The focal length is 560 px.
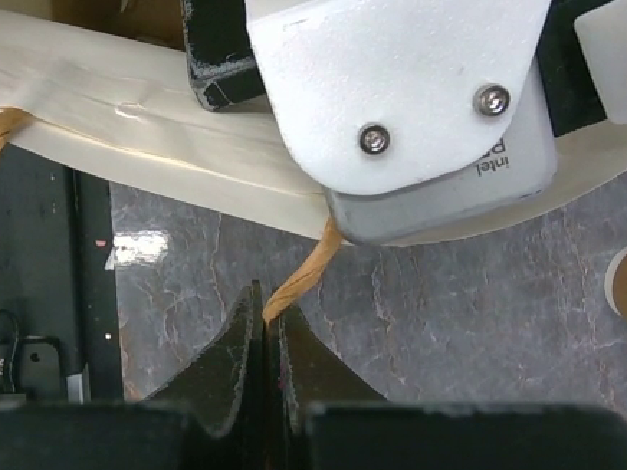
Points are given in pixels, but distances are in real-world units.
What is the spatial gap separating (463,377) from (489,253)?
9.2 centimetres

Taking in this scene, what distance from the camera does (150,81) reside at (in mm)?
150

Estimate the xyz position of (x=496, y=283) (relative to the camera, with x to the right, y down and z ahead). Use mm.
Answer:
(131, 35, 413)

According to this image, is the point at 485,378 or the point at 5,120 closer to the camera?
the point at 5,120

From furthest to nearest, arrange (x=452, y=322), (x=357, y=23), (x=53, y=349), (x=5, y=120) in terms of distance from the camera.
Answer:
1. (x=452, y=322)
2. (x=53, y=349)
3. (x=5, y=120)
4. (x=357, y=23)

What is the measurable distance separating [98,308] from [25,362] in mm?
57

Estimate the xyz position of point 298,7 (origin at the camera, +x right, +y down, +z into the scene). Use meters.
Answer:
(-0.003, -0.037, 0.092)

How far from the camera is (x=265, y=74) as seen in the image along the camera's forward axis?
0.095 meters

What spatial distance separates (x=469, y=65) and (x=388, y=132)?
1.7cm

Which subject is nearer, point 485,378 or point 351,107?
point 351,107

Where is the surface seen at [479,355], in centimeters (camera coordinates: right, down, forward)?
(12.0, 8.8, 41.8)

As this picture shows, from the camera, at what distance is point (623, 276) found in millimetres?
408

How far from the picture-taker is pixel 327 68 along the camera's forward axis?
0.094 metres

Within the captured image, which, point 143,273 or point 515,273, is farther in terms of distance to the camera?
point 515,273

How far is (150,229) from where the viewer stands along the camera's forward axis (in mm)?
366

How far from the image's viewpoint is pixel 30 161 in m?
0.346

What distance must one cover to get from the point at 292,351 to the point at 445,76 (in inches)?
2.15

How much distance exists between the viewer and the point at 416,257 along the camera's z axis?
0.400 meters

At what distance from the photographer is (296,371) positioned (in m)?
0.094

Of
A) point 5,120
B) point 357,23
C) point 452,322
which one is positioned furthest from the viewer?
point 452,322

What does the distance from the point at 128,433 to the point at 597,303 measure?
17.91 inches

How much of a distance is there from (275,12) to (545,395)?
1.363 ft

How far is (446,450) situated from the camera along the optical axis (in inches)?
1.32
